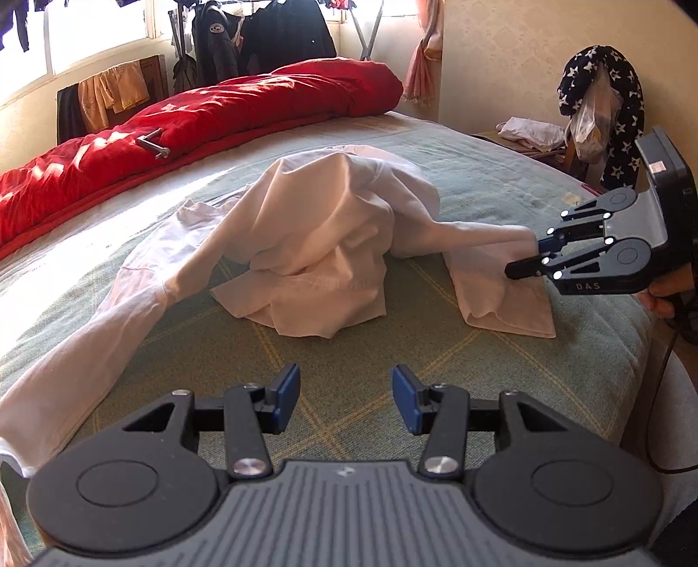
Checking: how far is the white long-sleeved garment @ (331, 236) from the red duvet @ (217, 118)?
60 cm

Find out if the green bedcover @ (501, 362) is farther than 10 cm from the camera
(yes/no)
yes

What depth would a depth sensor at the camera report for the red duvet @ (217, 118)?
63 cm

